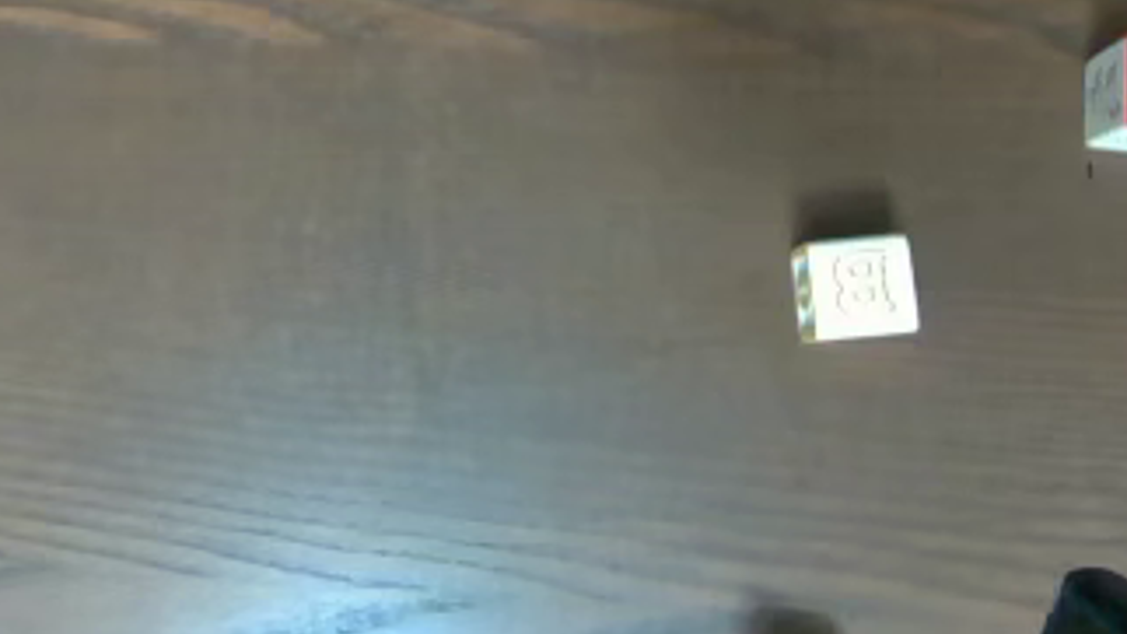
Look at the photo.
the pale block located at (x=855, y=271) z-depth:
341 millimeters
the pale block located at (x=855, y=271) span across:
35 millimeters
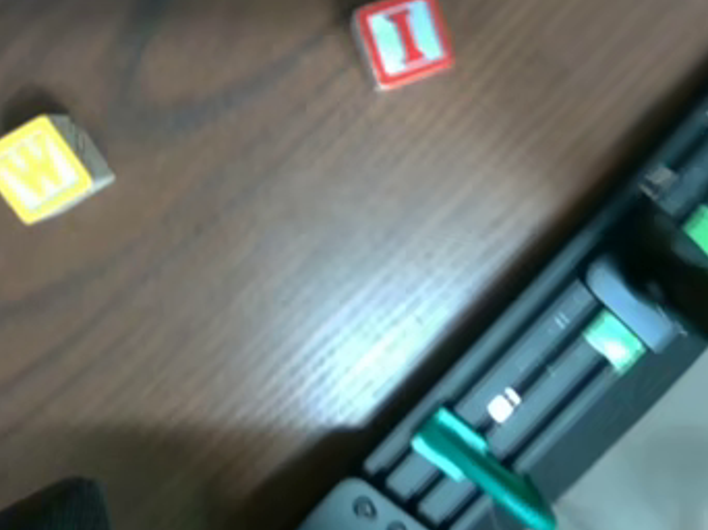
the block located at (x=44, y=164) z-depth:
244 millimeters
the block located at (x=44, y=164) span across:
37 millimeters
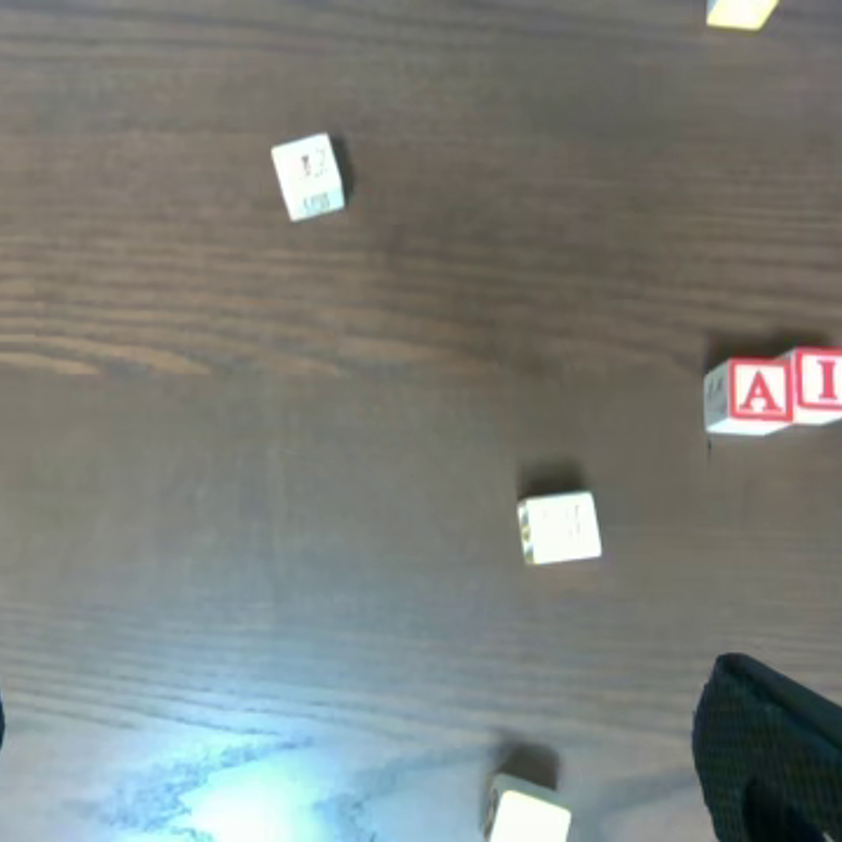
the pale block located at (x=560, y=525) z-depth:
348 millimeters
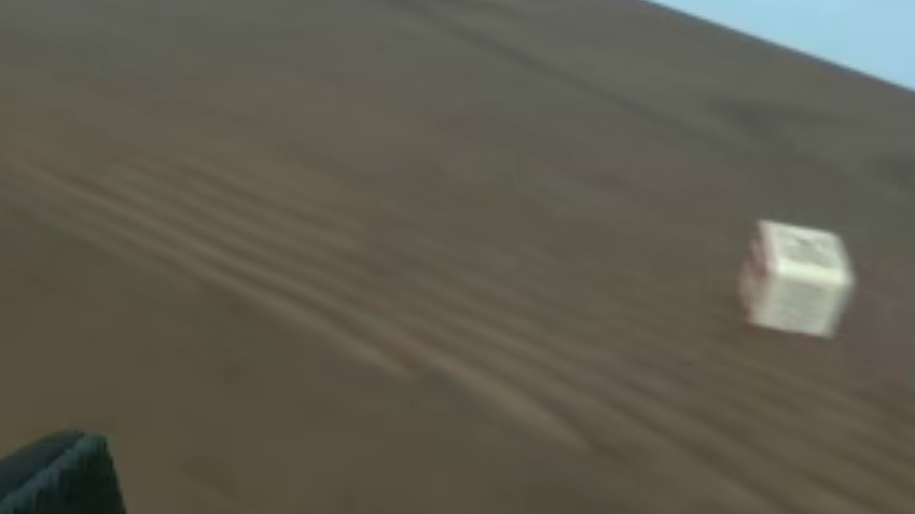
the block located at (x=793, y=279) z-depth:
387 millimeters
